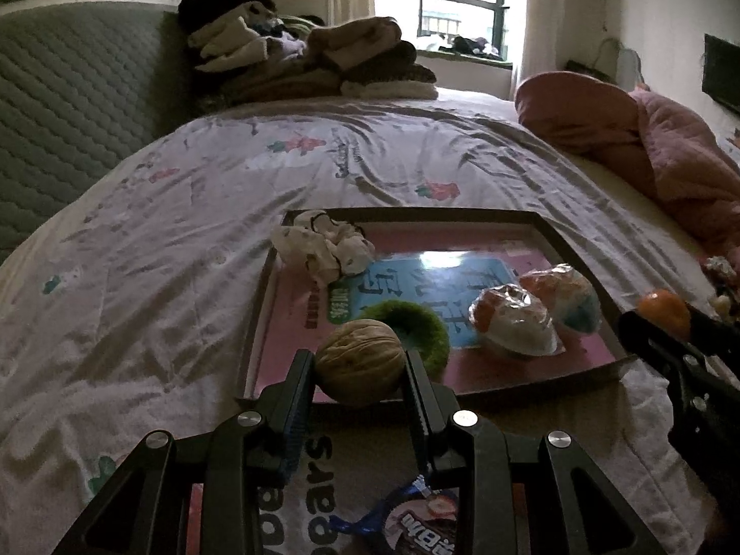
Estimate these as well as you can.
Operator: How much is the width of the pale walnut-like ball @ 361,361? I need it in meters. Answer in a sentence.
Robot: Edge to edge, the pale walnut-like ball @ 361,361 spans 0.03 m.
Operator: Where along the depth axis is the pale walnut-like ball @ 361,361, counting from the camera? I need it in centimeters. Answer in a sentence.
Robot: The pale walnut-like ball @ 361,361 is at a depth of 10 cm.
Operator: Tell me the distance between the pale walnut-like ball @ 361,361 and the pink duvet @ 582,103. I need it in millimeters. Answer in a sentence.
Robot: A straight line from the pale walnut-like ball @ 361,361 to the pink duvet @ 582,103 would be 935 mm long.
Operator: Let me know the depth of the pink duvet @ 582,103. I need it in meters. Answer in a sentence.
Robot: The pink duvet @ 582,103 is at a depth of 0.61 m.
